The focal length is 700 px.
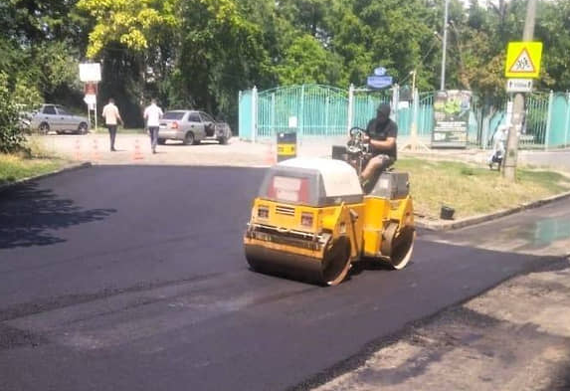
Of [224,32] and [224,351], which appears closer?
[224,351]

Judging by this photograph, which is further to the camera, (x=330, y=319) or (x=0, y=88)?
(x=0, y=88)

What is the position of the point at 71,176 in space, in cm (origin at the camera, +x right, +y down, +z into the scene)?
(-503, -44, 1624)

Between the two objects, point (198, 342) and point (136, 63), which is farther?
point (136, 63)

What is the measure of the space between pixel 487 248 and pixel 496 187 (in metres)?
6.79

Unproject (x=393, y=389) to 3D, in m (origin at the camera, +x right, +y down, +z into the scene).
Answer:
(0.80, 1.44, 5.15)

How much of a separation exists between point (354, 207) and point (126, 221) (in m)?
4.51

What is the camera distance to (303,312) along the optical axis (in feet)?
22.6

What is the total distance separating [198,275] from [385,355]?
298cm

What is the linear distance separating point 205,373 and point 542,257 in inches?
274

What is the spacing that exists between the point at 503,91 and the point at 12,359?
29774 mm

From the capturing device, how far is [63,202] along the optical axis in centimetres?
1273

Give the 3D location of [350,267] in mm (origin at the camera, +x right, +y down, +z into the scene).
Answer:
(807, 882, 8572)

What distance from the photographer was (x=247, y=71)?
44.0 meters

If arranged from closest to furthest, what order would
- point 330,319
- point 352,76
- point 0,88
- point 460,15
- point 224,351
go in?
point 224,351 → point 330,319 → point 0,88 → point 352,76 → point 460,15

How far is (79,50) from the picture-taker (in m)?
43.5

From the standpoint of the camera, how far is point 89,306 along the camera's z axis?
662cm

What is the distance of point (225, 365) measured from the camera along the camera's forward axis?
17.6 ft

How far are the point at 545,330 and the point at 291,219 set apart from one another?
280cm

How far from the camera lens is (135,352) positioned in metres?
5.51

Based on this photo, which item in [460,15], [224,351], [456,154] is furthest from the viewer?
[460,15]

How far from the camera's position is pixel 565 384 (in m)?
5.36

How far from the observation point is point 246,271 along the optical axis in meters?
8.44
